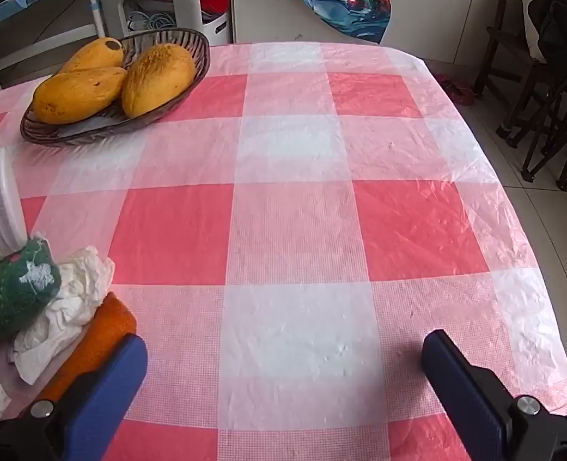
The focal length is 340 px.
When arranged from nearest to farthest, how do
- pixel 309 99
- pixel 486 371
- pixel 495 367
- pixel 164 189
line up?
pixel 486 371
pixel 495 367
pixel 164 189
pixel 309 99

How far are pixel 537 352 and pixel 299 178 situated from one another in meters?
0.137

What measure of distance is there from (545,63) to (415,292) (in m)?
0.998

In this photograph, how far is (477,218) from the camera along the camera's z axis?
0.145 meters

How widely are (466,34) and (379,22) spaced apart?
0.370 meters

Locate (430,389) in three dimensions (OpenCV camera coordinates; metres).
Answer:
(0.052, 0.055, 0.100)

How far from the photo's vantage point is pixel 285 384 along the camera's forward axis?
10.4 cm

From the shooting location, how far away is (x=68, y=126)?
0.191 metres

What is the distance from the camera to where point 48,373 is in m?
0.100

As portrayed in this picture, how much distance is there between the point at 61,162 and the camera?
0.175 metres

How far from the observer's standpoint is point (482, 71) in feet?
3.214

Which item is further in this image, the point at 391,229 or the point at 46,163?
the point at 46,163

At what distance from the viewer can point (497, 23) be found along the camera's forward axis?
32.58 inches

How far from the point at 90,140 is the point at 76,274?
11.3 cm

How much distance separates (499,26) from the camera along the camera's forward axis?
82.8 cm

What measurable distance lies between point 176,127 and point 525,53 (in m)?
1.092

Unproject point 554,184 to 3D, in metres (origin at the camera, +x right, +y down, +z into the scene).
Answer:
(0.859, -0.158, 0.801)

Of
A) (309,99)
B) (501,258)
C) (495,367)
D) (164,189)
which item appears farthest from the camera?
(309,99)

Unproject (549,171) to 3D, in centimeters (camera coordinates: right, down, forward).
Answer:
(86.9, -20.4, 83.2)

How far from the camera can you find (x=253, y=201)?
0.153 meters

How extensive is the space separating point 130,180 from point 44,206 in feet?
0.184

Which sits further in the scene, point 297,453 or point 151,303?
point 151,303

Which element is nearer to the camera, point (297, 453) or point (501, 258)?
point (297, 453)
